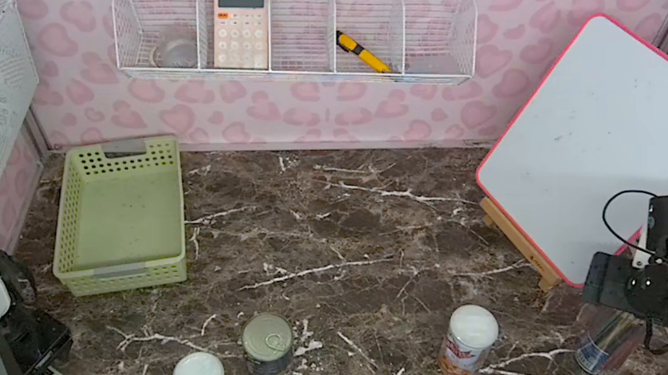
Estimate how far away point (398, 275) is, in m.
1.03
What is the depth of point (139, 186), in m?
1.17
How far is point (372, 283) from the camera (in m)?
1.03
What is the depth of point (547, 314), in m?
0.99
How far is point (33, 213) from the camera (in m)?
1.14
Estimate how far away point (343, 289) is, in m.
1.02
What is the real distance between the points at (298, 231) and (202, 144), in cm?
31.7
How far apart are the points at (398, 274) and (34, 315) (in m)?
0.58
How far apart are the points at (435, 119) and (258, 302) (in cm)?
53.5
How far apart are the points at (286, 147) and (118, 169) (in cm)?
34.1
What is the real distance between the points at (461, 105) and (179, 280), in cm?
65.1
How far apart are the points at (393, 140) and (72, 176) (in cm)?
64.7
